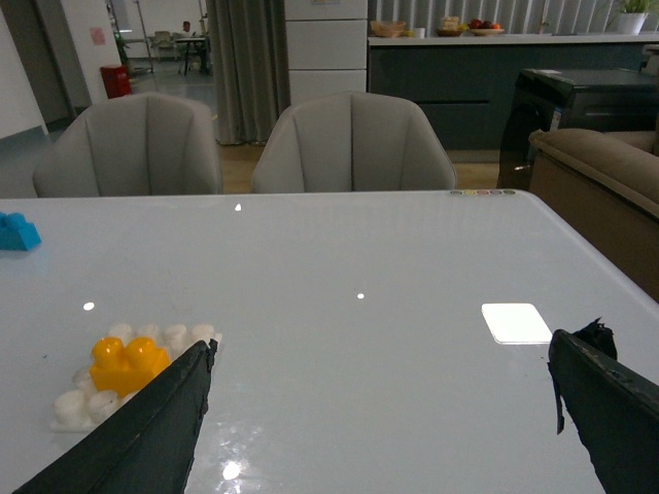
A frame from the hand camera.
| sideways and up-down gripper shift to the yellow block near (125, 364) | left by 19.8 cm, down by 20.9 cm |
